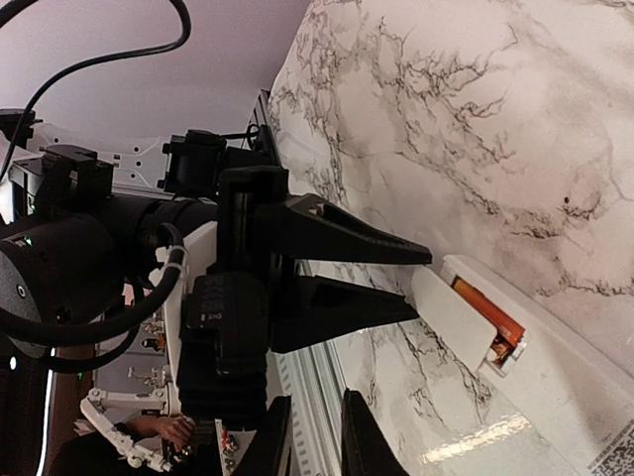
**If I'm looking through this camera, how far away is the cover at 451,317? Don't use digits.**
Fourteen centimetres

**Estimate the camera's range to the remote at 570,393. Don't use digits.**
Nine centimetres

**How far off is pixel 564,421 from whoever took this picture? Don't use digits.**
Nine centimetres

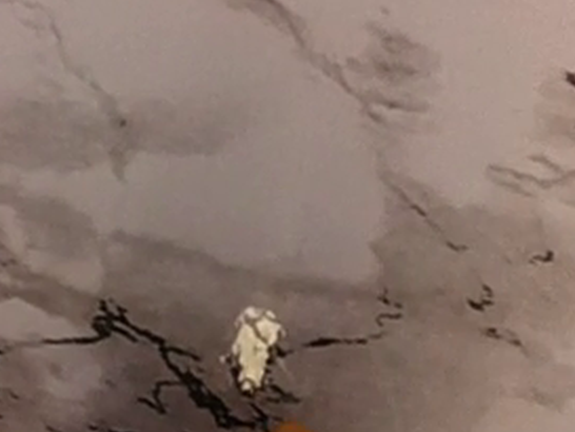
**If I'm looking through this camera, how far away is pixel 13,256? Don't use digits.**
Eleven centimetres

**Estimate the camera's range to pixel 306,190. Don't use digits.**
Eleven centimetres

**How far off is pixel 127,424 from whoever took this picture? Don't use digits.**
Ten centimetres

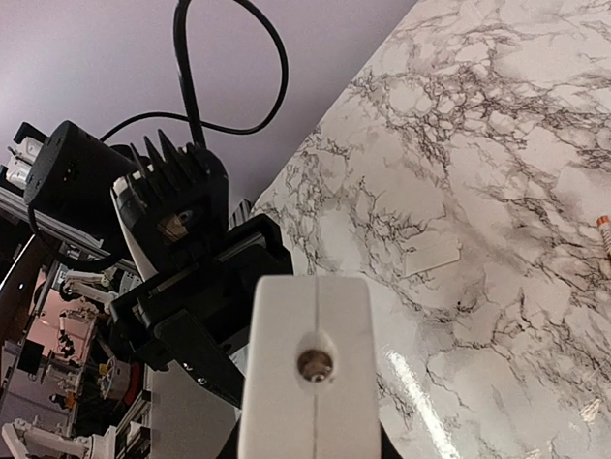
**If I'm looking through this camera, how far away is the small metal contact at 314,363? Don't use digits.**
Seven centimetres

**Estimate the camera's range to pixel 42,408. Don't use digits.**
Two hundred thirty-four centimetres

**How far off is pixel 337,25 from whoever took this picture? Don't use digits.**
Fifty-nine centimetres

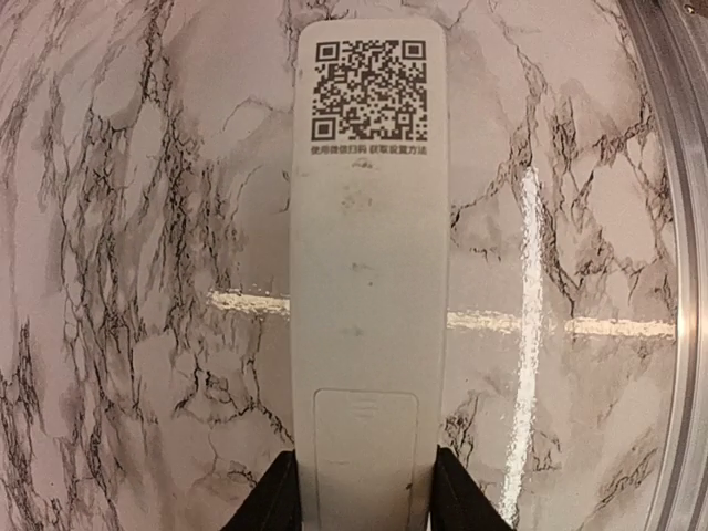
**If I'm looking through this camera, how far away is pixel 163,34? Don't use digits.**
Twenty centimetres

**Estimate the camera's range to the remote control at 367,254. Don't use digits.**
Eight centimetres

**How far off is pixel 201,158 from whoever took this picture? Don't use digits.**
Eighteen centimetres

